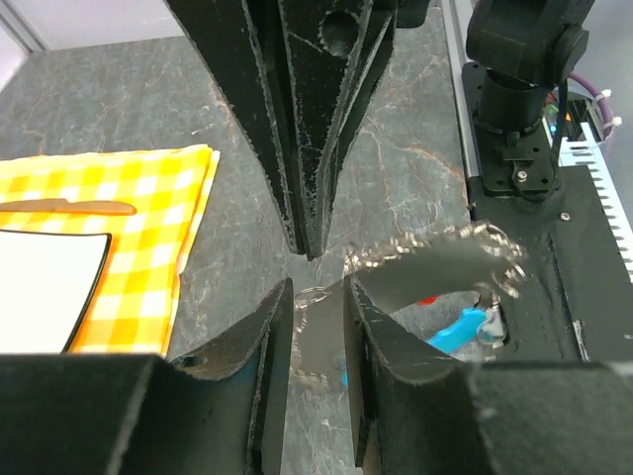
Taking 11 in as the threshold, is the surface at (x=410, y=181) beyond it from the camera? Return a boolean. true
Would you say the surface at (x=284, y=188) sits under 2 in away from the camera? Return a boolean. false
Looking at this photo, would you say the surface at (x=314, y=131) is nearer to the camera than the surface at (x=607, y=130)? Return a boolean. true
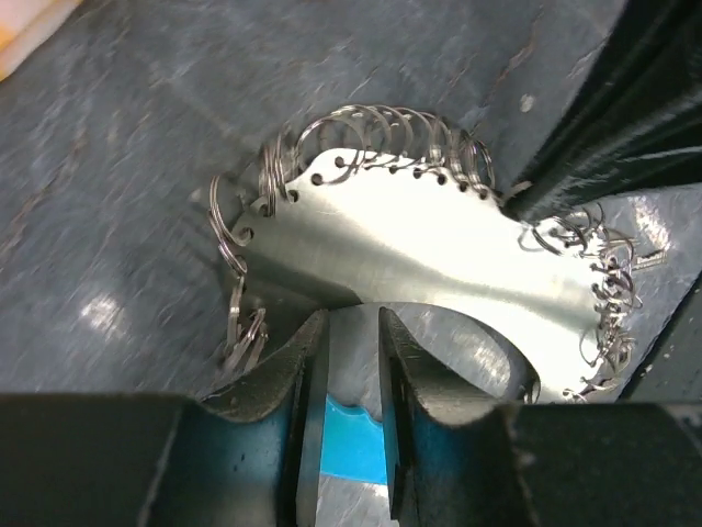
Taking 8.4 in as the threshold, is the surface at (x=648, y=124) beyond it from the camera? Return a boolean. false
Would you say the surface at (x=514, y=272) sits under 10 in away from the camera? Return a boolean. true
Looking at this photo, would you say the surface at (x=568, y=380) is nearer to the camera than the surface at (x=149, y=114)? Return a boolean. false
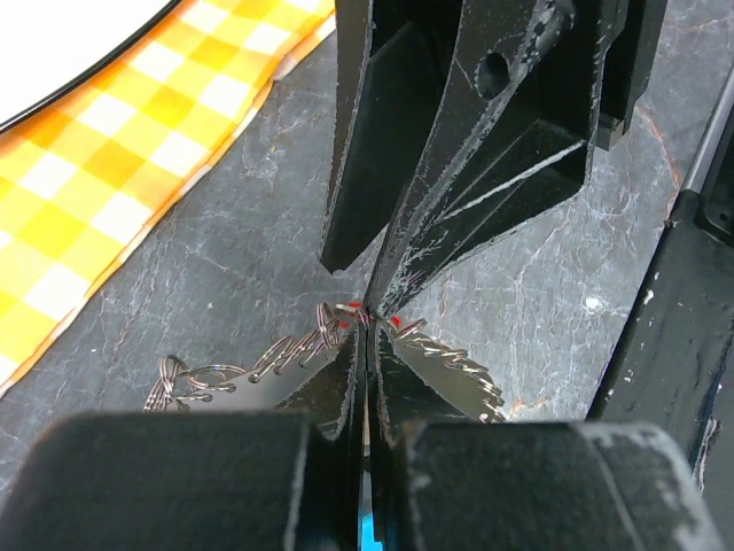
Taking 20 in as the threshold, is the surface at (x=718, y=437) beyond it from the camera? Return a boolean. false
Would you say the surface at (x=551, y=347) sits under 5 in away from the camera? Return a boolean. false
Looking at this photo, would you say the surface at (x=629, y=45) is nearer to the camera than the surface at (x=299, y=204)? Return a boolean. true
